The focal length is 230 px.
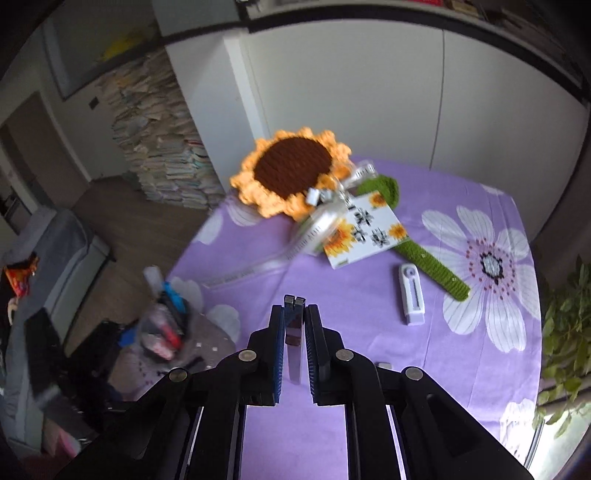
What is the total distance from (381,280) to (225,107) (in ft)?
2.116

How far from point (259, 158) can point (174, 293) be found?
28.2 centimetres

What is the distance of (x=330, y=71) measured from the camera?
44.1 centimetres

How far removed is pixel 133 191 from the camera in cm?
164.7

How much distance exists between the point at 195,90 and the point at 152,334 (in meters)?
0.730

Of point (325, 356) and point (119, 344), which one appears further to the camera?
point (119, 344)

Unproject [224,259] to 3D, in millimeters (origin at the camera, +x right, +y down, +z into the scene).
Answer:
(-103, 10, 329)

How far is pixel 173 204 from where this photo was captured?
4.457 ft

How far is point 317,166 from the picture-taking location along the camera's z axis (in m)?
0.329

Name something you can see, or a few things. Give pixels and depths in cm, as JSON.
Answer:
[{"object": "green stem", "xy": [434, 269], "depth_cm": 24.0}]

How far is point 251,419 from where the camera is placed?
0.193 m

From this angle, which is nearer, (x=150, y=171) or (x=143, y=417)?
(x=143, y=417)

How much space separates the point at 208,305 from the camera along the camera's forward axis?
28.4 cm

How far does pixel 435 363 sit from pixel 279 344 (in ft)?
0.692

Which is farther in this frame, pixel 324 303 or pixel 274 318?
pixel 324 303

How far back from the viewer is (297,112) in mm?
583

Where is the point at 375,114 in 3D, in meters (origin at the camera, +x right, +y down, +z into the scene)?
(0.217, -0.370, 0.501)

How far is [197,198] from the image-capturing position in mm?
1194
